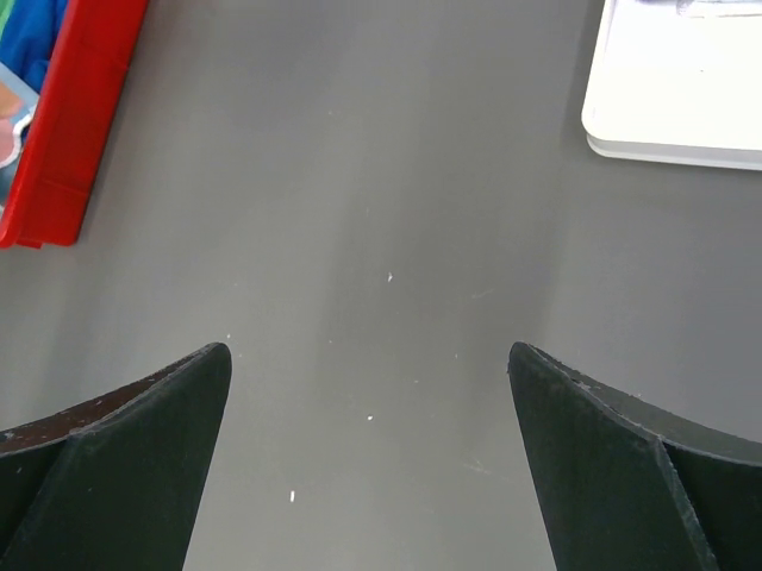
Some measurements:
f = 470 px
The side of the gripper that the white tray near <673, 95> is on is the right.
